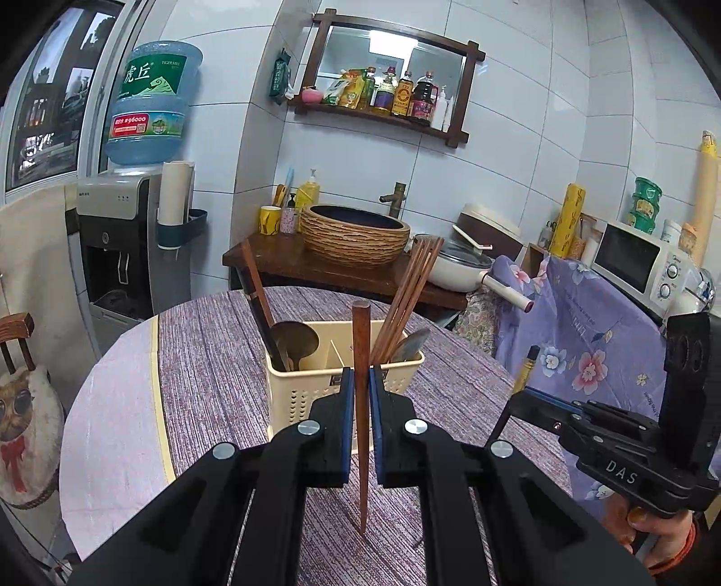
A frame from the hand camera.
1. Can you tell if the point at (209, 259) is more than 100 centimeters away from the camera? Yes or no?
No.
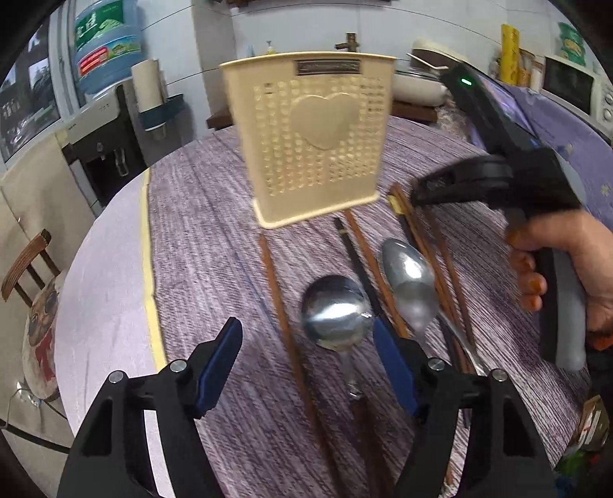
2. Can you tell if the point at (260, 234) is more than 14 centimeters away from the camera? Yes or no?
Yes.
